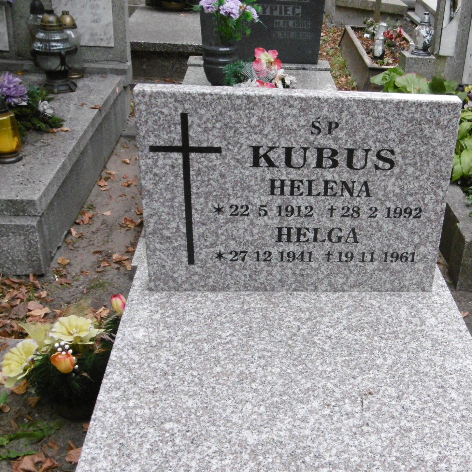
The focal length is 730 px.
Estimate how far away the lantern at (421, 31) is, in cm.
434.3
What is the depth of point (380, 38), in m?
5.192
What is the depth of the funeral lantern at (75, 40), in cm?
376.9
